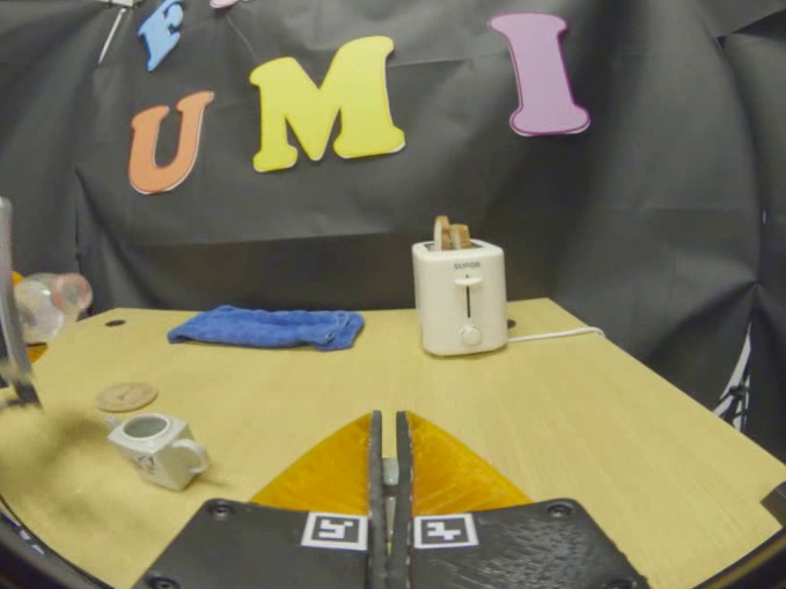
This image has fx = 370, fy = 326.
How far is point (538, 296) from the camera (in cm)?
74.4
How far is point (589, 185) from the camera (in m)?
0.64
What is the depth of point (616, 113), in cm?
58.6
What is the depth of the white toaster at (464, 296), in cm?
53.2
